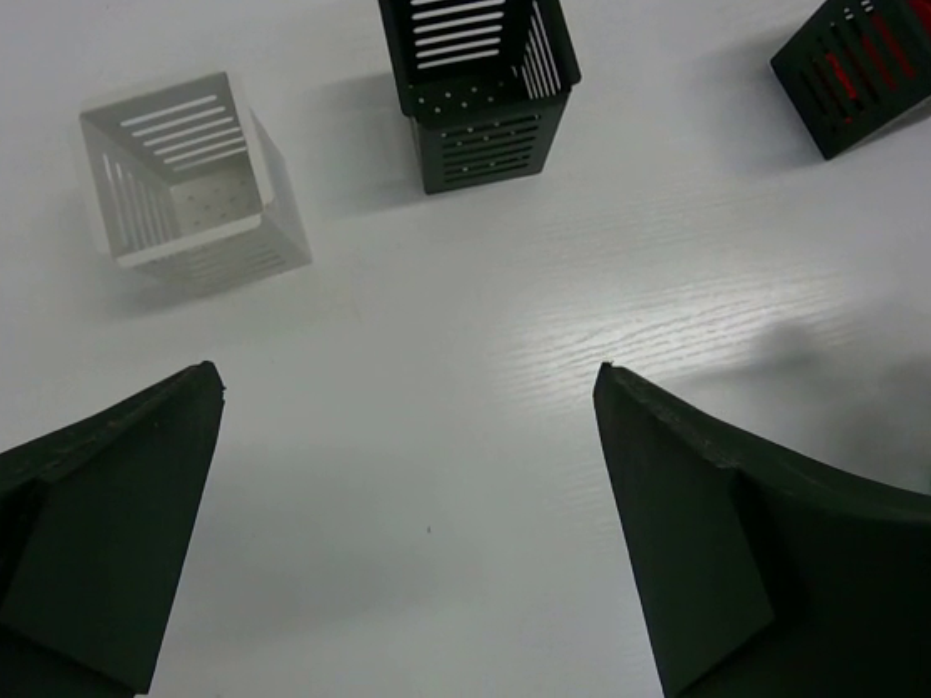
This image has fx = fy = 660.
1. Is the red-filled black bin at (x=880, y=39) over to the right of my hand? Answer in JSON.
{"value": true}
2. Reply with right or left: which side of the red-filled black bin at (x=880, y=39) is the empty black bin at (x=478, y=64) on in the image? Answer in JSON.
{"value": "left"}
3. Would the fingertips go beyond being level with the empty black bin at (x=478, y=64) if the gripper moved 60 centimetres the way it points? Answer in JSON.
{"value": true}
